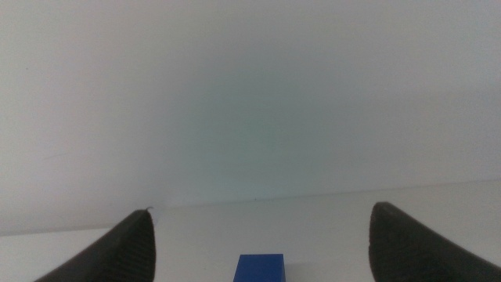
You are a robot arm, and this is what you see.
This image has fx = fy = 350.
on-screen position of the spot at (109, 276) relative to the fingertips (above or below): below
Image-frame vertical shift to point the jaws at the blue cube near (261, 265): down
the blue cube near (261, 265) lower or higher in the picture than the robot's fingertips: lower
